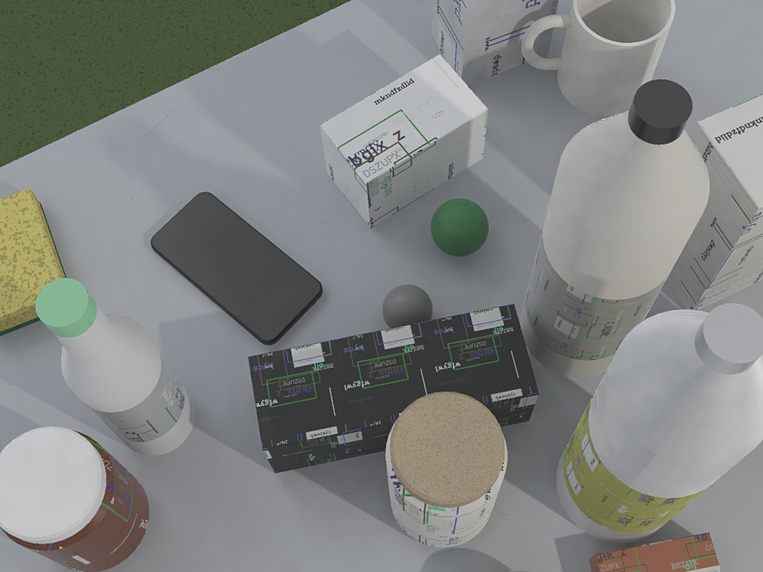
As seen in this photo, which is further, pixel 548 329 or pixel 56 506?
pixel 548 329

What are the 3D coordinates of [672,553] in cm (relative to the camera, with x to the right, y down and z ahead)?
(20.2, 18.6, 71.3)

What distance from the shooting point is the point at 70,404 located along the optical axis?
31.43 inches

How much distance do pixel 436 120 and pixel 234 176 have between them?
187 mm

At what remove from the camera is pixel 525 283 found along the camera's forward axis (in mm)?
828

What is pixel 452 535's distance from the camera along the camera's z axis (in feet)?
2.29

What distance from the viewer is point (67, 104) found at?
5.616 ft

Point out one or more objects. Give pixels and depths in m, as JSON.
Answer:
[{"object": "ball", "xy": [459, 227], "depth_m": 0.800}, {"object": "box", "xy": [404, 140], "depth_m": 0.796}]

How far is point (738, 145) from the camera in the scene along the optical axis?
2.184 feet

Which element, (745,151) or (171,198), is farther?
(171,198)

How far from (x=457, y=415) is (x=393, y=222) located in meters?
0.26

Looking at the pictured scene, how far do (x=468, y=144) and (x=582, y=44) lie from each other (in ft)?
0.39

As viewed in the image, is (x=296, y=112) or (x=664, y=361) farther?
(x=296, y=112)

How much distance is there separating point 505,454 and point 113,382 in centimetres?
25.0

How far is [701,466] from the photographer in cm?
53.1

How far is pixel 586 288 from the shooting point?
25.55 inches

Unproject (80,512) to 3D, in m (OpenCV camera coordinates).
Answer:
(-0.188, 0.142, 0.641)

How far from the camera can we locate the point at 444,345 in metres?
0.73
